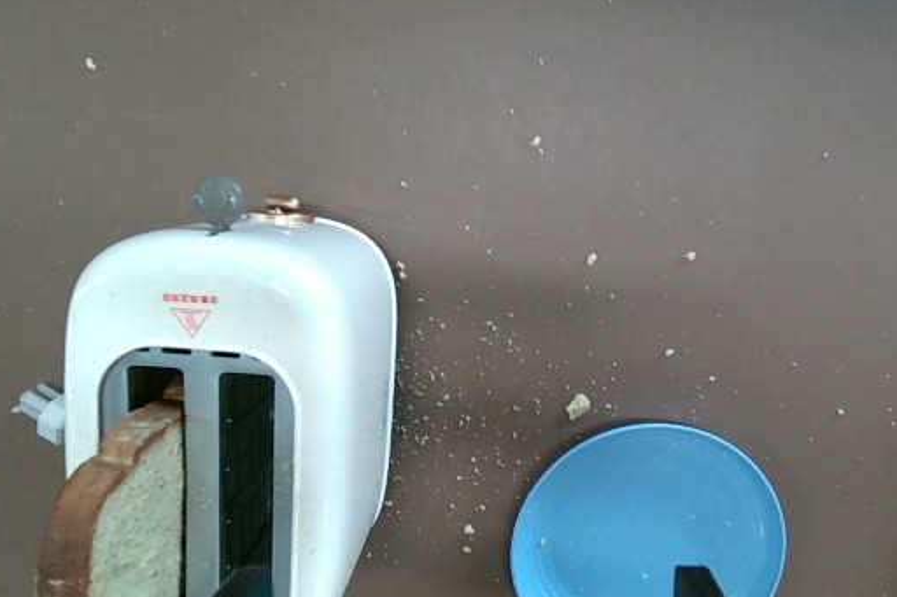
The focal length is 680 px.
Q1. What is the up/down distance the TCP must travel in the tool frame to align with the toaster?
A1. up: 5.7 cm

Q2. How far ahead of the fingertips, in the direction they point, is the blue plate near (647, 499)?
A2. approx. 32.4 cm

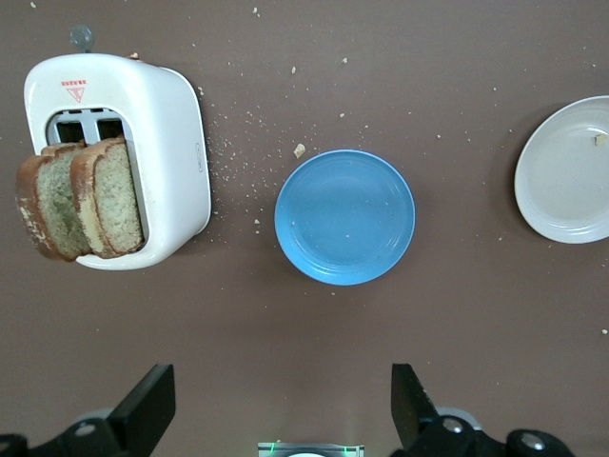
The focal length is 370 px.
Q3. What is the up/down distance the TCP must travel in the tool frame to align with the blue plate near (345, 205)?
A3. up: 6.9 cm

Q4. How far ahead of the fingertips, in the direction they point, is the blue plate?
A4. approx. 37.7 cm

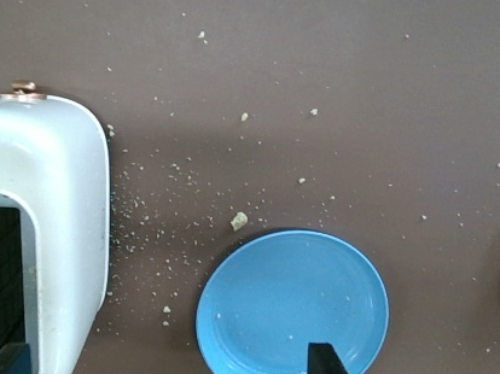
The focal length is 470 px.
Q5. What is the up/down distance the TCP must travel in the tool frame to align with the toaster?
A5. up: 5.8 cm

Q6. How far ahead of the fingertips, in the direction they point, is the blue plate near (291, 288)?
A6. approx. 31.9 cm

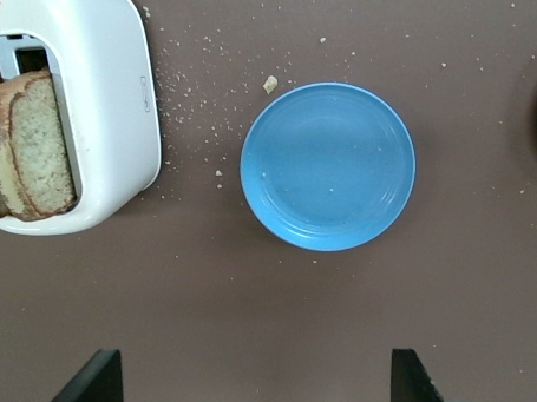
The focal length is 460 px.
Q7. What is the up/down distance the TCP must travel in the tool frame to align with the toaster?
A7. up: 17.3 cm

Q8. How far ahead of the fingertips, in the direction they point, is the blue plate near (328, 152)?
A8. approx. 37.6 cm

